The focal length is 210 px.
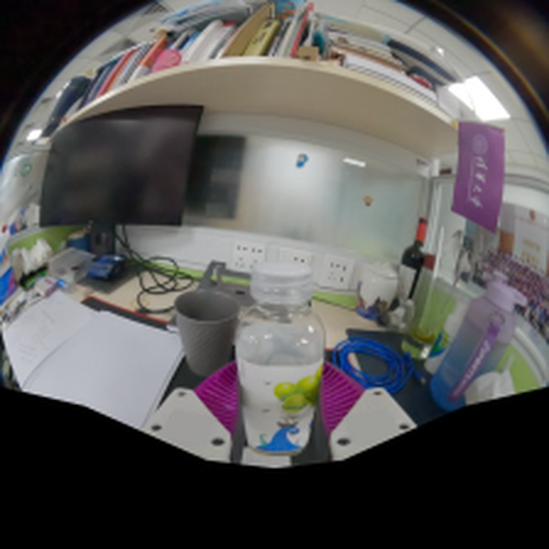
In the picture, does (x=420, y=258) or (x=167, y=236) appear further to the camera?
(x=167, y=236)

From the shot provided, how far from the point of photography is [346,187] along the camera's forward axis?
1.679 ft

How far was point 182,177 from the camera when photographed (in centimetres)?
43.8

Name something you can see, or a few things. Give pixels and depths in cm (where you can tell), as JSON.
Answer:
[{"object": "blue coil", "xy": [376, 368], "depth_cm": 32.1}, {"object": "dark bottle", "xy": [415, 261], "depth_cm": 45.5}, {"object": "dark screen", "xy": [121, 167], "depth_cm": 37.3}, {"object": "clear plastic bottle", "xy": [283, 351]}, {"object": "white shelf", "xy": [295, 94], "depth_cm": 30.8}, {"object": "grey cup", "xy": [207, 327], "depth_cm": 22.0}]

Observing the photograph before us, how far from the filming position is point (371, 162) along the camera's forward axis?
1.582ft

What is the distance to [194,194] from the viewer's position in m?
0.530

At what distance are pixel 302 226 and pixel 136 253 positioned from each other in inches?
19.34

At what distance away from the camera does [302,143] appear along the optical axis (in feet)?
1.567

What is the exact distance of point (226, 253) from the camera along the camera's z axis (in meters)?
0.544

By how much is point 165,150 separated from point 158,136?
0.162ft

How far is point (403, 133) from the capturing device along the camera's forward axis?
1.138 feet

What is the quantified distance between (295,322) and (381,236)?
543mm

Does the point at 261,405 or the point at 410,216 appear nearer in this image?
the point at 261,405

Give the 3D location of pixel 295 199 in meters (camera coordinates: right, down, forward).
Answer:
(0.050, -0.190, 0.530)

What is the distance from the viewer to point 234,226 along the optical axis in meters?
0.557

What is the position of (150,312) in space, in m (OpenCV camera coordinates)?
(-0.250, 0.078, 0.371)

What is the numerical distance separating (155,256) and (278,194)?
0.390 meters

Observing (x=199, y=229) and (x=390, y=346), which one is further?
(x=199, y=229)
